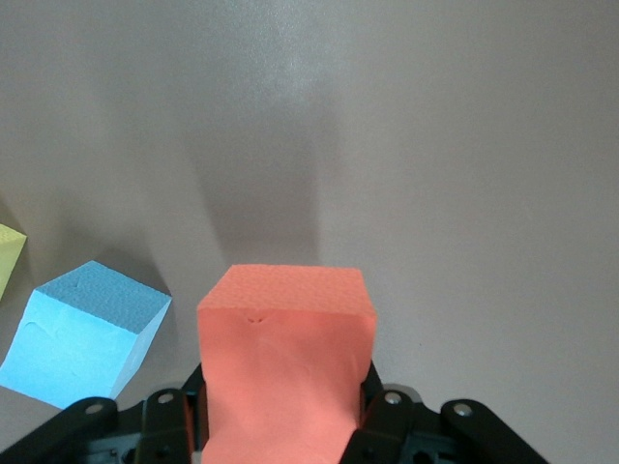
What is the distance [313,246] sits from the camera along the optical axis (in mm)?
259

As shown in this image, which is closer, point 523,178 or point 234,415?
point 234,415

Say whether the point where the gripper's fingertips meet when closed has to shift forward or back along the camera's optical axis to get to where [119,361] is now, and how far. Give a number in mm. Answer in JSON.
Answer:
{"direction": "forward", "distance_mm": 42}

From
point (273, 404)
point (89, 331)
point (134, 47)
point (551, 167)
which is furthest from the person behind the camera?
point (551, 167)

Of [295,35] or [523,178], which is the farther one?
[523,178]

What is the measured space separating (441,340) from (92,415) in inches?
9.24

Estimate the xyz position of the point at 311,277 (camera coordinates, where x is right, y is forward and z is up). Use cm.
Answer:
(0.0, 15.7, -1.7)

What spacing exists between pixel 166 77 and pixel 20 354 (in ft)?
0.592

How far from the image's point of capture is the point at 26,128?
237 millimetres

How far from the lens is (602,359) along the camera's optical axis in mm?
284

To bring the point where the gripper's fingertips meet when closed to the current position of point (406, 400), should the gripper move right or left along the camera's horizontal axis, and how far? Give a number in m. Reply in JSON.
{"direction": "right", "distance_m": 0.039}

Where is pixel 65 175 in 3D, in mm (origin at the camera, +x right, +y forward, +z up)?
(-162, 243, 40)

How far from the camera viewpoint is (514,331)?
0.277 metres

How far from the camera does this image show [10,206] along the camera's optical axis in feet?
0.804

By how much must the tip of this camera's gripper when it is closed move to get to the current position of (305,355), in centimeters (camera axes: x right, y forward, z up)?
(0.8, -4.1, 2.3)

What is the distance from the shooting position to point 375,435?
0.091 metres

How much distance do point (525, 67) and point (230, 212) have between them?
21.6 centimetres

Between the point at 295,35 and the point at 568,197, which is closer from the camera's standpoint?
the point at 295,35

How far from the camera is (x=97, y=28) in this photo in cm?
22.8

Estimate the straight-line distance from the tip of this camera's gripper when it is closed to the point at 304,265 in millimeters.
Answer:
106

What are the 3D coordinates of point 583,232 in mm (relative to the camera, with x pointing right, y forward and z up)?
(193, 265, 3)

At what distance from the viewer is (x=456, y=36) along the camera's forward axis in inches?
9.34

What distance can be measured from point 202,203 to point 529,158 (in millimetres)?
224

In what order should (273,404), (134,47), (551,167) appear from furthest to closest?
(551,167), (134,47), (273,404)

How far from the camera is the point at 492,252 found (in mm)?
265

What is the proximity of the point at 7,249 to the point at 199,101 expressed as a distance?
154 millimetres

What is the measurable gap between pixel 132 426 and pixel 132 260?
16.9cm
